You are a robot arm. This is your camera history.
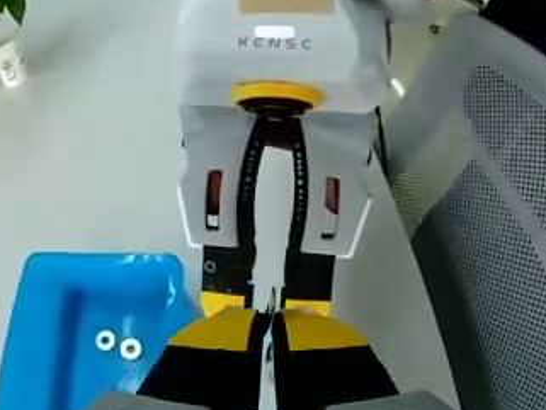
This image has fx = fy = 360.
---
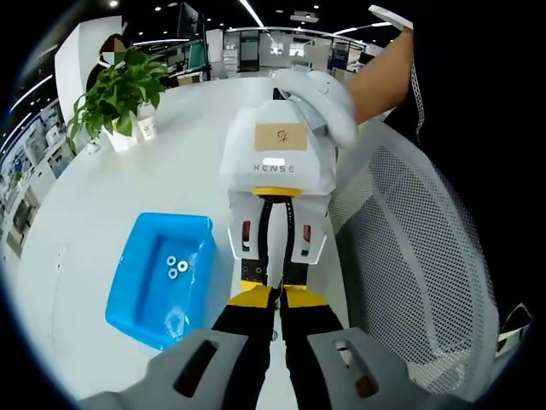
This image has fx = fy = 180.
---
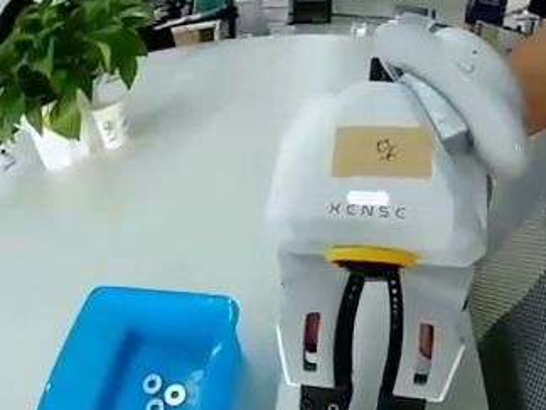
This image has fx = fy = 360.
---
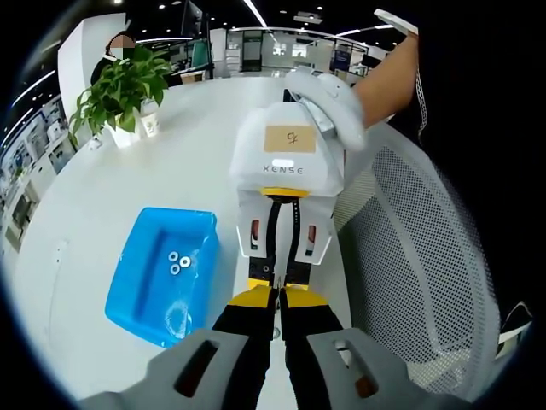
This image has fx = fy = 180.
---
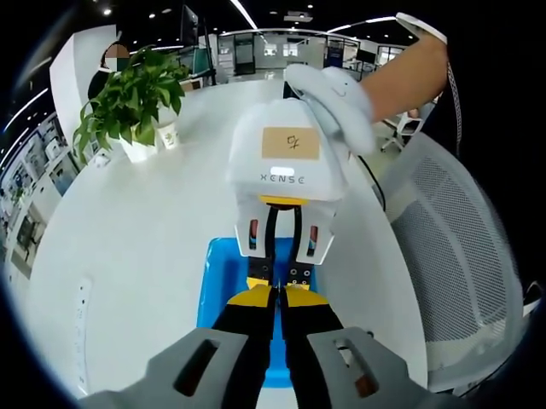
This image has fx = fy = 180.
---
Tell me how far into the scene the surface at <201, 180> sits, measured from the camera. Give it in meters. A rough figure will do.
0.36 meters.
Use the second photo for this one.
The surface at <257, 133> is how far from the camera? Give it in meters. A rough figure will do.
0.09 meters.
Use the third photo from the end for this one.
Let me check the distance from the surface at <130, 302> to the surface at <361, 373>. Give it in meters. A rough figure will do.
0.17 meters.
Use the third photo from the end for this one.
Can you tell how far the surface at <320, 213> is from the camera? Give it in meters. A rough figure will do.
0.09 meters.
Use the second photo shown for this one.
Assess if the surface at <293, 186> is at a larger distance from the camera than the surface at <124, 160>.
No.
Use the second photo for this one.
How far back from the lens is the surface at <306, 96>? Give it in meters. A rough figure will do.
0.08 meters.
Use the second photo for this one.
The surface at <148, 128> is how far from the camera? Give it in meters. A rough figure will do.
0.44 meters.
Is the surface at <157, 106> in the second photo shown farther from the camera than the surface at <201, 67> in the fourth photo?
No.
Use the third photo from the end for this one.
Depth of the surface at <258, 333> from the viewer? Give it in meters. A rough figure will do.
0.26 meters.
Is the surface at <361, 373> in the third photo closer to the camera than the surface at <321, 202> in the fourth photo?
No.
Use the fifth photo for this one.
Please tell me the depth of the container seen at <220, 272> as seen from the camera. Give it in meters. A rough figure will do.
0.22 meters.
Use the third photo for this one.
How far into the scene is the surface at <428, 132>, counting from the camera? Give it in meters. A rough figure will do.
0.09 meters.
